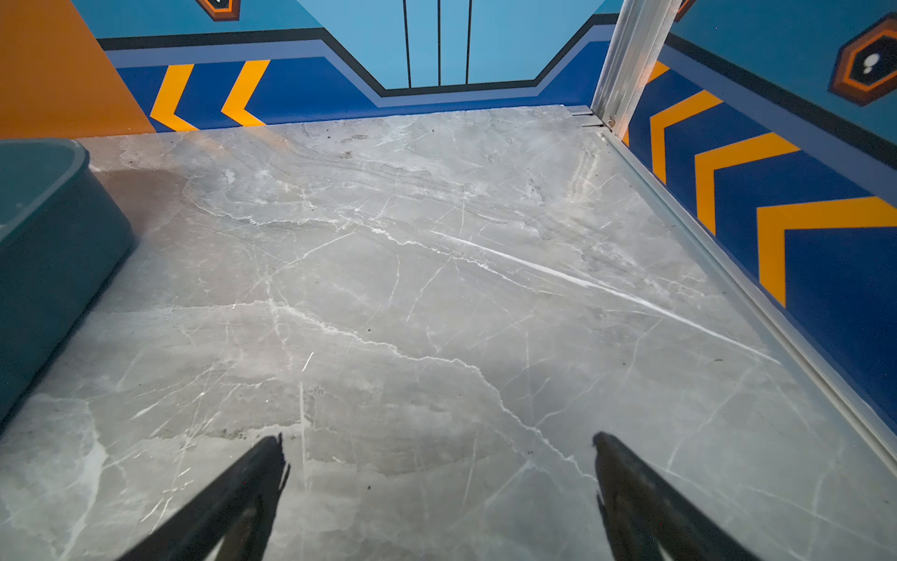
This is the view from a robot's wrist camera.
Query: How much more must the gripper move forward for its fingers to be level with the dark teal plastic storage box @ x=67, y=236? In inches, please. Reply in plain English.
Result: Along where the gripper points, the separation between its tips and the dark teal plastic storage box @ x=67, y=236 is 4.5 inches.
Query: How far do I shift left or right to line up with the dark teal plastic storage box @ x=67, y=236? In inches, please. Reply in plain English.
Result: I need to move sideways to line up with the dark teal plastic storage box @ x=67, y=236, and the move is 8.9 inches to the left.
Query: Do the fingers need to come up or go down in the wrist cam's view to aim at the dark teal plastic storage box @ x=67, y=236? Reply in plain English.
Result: From the wrist cam's viewpoint, getting the tool on the dark teal plastic storage box @ x=67, y=236 means going up.
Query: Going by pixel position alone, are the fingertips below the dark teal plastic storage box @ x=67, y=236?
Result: Yes.
